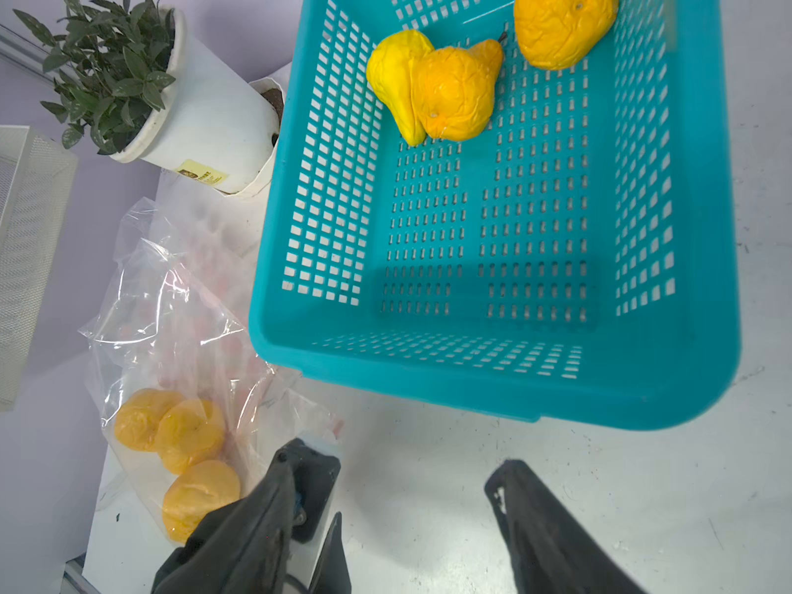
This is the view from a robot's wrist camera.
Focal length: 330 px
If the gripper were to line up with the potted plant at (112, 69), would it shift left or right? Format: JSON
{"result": "left"}
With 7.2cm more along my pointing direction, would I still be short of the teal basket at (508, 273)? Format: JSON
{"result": true}
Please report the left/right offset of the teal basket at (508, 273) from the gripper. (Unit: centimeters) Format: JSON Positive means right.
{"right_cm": 8.6}
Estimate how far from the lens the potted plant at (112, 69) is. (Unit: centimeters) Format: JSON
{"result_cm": 30.8}
